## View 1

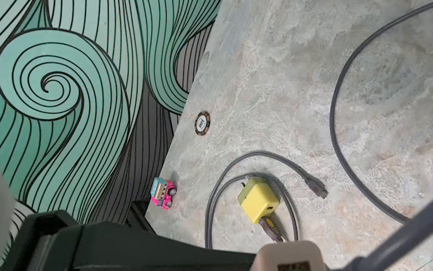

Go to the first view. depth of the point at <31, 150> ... 56.8 cm.
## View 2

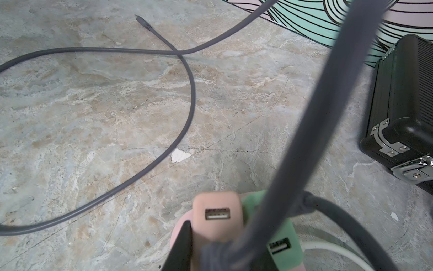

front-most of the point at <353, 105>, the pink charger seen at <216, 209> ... The pink charger seen at <216, 209>.
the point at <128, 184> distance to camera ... 17.6 cm.
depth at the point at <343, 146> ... 24.3 cm.
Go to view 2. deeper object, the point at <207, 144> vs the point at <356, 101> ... The point at <356, 101>.
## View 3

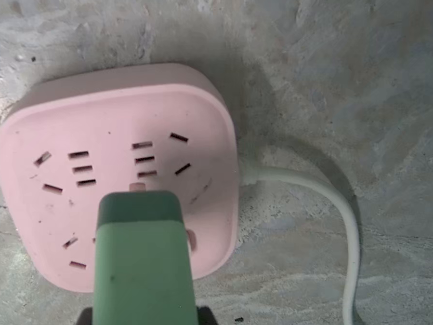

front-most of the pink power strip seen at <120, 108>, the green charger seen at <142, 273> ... The green charger.
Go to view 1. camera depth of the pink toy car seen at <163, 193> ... 58.1 cm.
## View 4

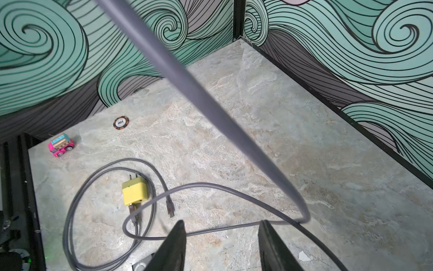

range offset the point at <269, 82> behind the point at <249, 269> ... 22.3 cm.
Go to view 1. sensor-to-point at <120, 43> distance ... 56.7 cm.
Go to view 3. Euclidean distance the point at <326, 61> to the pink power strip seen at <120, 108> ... 9.4 cm.
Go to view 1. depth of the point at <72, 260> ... 12.4 cm.
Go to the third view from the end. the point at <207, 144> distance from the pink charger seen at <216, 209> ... 12.1 cm.
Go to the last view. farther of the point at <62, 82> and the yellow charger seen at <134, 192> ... The point at <62, 82>.
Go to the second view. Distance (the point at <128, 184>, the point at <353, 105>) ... 33.9 cm.
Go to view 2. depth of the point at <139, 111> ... 21.9 cm.
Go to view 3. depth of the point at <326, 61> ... 15.6 cm.
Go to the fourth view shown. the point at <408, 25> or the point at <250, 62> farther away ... The point at <250, 62>.
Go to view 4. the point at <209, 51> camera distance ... 61.3 cm.
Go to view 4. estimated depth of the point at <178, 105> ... 48.2 cm.
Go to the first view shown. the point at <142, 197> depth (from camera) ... 70.0 cm.
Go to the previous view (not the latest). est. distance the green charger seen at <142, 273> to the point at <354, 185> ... 14.2 cm.
